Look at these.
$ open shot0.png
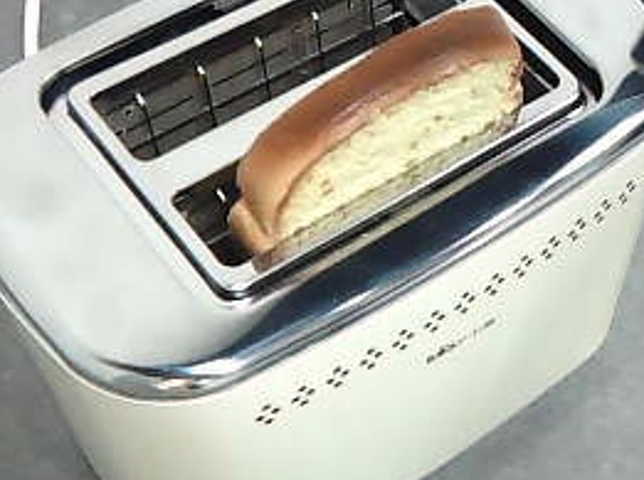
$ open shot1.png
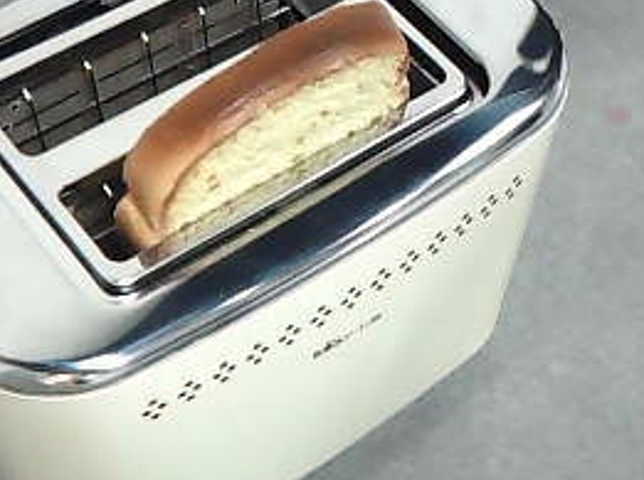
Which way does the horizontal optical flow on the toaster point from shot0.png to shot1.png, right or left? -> left
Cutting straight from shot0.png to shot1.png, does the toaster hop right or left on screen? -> left
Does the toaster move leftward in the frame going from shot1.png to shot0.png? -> no
